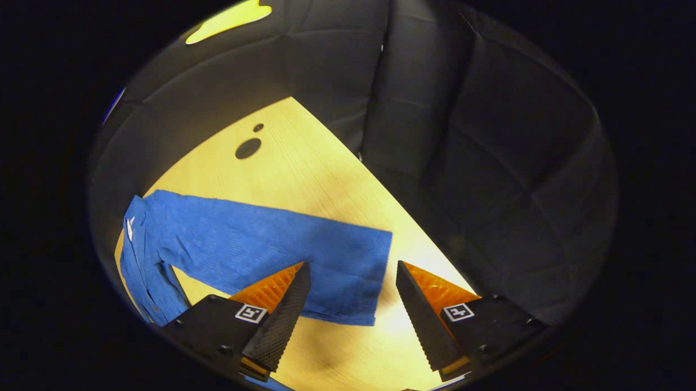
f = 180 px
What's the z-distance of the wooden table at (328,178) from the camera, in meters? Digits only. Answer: 0.218
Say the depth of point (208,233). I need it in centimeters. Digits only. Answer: 18.1
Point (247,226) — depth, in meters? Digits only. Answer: 0.187
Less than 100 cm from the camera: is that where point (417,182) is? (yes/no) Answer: Yes.
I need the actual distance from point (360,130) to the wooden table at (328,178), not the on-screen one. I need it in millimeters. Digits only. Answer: 498
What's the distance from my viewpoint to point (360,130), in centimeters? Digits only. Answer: 63.9
